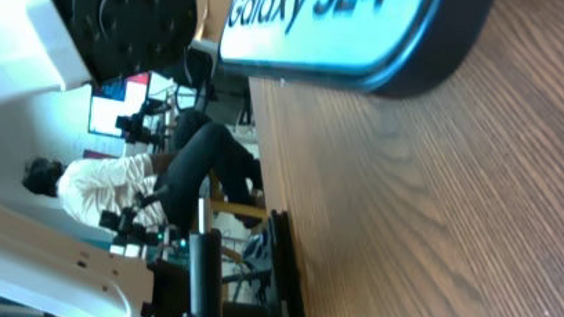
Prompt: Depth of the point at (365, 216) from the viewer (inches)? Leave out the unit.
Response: 14.9

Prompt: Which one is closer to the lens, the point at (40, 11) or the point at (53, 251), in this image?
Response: point at (40, 11)

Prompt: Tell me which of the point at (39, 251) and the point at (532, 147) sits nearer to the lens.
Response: point at (532, 147)

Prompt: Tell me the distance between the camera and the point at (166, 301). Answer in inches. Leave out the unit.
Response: 14.7

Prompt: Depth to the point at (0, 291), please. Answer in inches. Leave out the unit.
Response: 12.1

